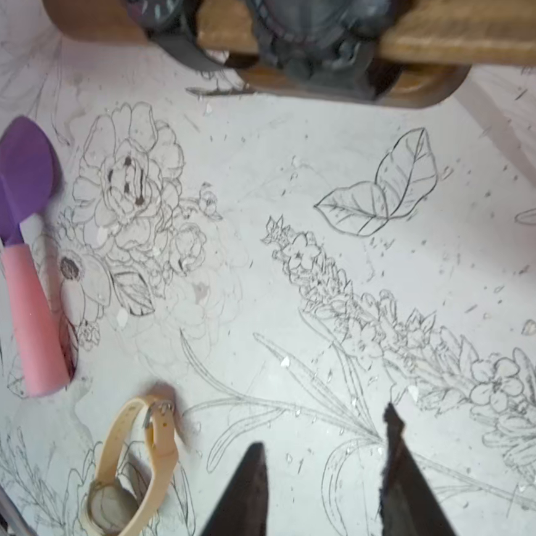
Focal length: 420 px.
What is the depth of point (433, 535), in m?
0.068
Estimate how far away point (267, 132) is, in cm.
23.6
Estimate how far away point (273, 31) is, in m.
0.123
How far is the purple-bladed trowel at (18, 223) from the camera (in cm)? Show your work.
Physical span: about 20.5 cm
Endpoints: (13, 120), (28, 396)
Span in pixels = sqrt((28 - 13)^2 + (396 - 120)^2) = 276 px
Depth = focal length * physical span / span in pixels = 420 * 20.5 / 276 = 31.2 cm
